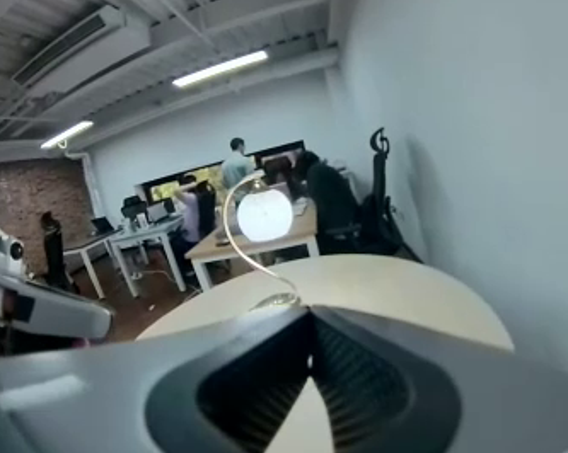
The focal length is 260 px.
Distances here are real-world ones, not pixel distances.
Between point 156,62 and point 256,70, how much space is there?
1428 millimetres

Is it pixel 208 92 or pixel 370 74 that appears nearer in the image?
pixel 370 74

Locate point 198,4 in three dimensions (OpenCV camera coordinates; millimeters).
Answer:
(-951, -2257, 2029)

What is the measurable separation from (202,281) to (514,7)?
1.85 meters

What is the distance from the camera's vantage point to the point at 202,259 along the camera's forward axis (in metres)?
1.48

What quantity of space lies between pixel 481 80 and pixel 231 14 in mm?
2455

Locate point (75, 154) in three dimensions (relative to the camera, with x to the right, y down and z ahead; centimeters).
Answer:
(-413.0, -126.8, 424.8)

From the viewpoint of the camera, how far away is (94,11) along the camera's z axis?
1600mm

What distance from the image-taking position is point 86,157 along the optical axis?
4.41m

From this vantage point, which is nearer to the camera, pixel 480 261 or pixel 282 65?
pixel 480 261

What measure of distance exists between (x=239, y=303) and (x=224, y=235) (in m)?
0.85

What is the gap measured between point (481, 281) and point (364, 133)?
2.25m

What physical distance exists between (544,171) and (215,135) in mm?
4265

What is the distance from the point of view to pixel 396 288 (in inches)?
26.88

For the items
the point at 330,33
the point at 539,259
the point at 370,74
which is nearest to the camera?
the point at 539,259

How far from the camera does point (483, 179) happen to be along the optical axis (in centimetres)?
81.0

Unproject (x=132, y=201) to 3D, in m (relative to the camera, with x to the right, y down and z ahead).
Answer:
(-2.773, -0.383, 4.386)

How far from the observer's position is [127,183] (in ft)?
14.99

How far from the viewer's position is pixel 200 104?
3910 millimetres

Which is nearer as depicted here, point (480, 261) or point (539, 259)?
point (539, 259)

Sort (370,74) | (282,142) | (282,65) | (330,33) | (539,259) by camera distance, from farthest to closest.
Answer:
1. (282,142)
2. (282,65)
3. (330,33)
4. (370,74)
5. (539,259)

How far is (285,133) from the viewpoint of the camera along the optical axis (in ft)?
12.87

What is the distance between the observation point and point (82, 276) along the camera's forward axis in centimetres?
406.6
